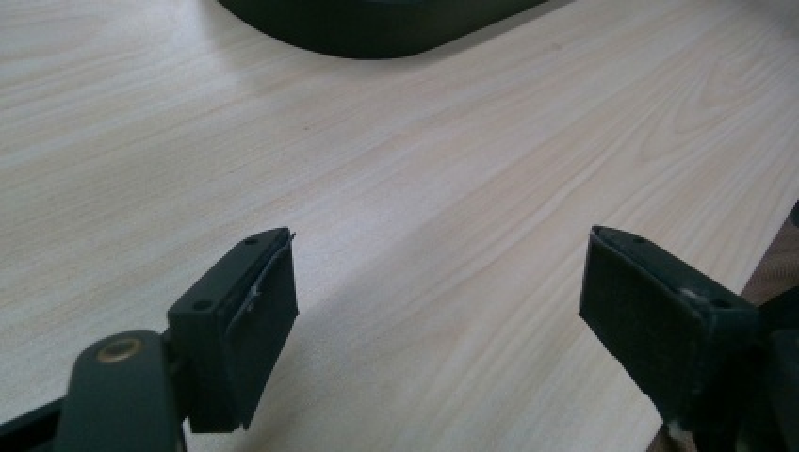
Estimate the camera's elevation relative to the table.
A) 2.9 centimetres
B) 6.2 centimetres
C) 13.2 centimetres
C) 13.2 centimetres

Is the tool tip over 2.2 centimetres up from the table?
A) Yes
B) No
A) Yes

